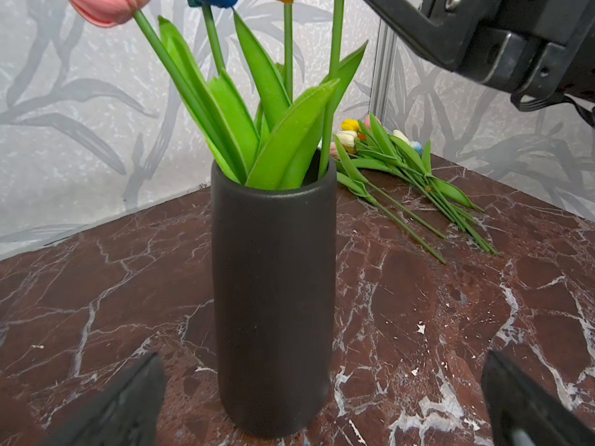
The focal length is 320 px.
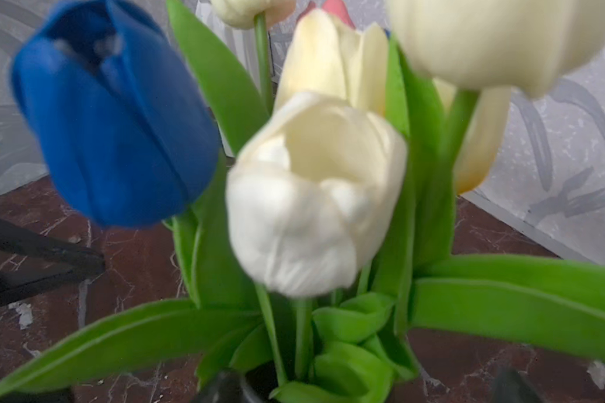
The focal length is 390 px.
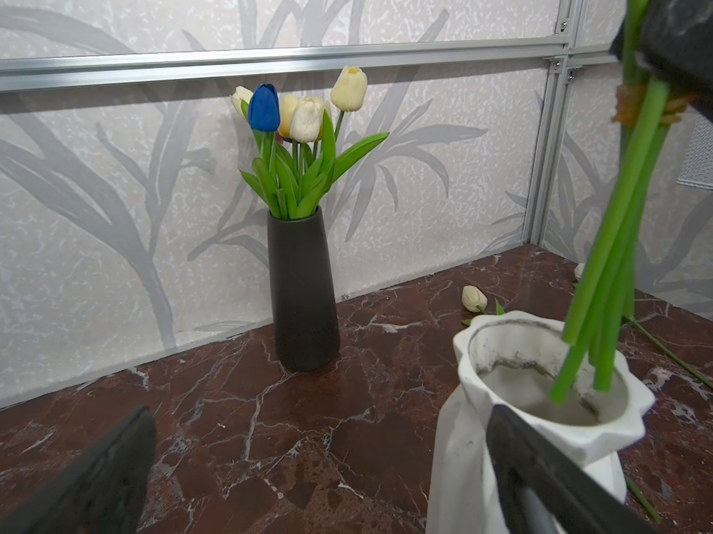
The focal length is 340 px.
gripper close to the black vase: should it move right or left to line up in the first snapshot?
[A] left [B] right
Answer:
[A]
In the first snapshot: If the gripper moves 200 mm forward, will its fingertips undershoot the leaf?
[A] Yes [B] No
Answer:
[B]
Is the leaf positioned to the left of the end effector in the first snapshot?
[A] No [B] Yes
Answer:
[B]
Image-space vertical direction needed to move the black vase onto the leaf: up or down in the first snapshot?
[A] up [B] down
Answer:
[A]
